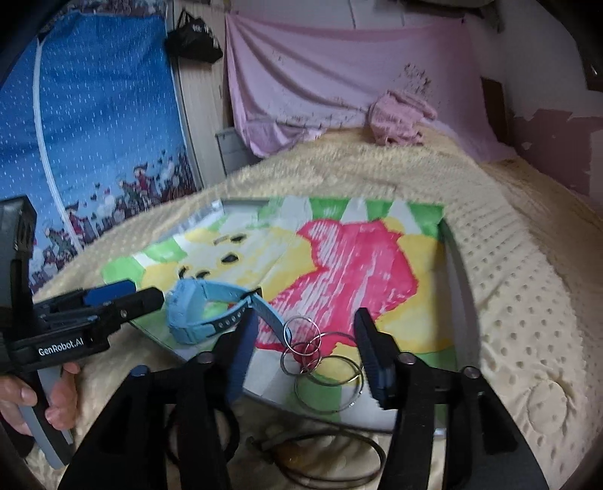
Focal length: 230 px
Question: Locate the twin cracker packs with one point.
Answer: I don't see any twin cracker packs in this image.

Question: Distance from the spot at (407, 90) to the spot at (404, 87) (metres)?
Answer: 0.029 m.

Question: Next: the tray at (462, 271) or the spot at (442, 182), which is closer to the camera?
Answer: The tray at (462, 271).

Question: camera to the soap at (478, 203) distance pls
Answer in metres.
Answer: I can't tell, because I don't see any soap.

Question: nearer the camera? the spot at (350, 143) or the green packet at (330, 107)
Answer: No green packet in view, so I can't say.

